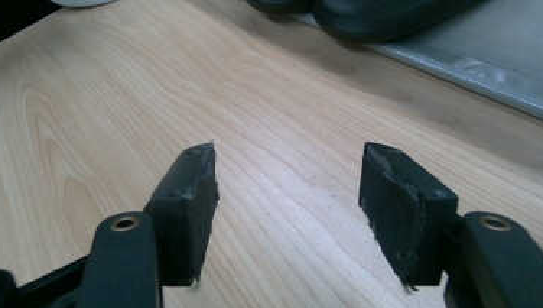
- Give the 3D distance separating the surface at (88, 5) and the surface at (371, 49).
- The distance is about 38.2cm.
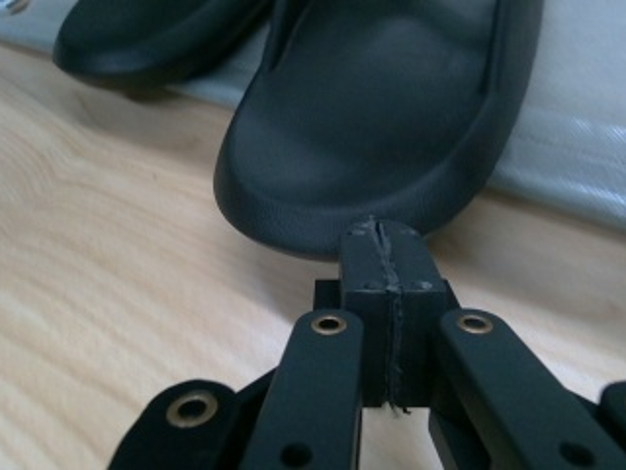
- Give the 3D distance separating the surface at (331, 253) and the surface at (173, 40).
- The distance is about 15.1cm.
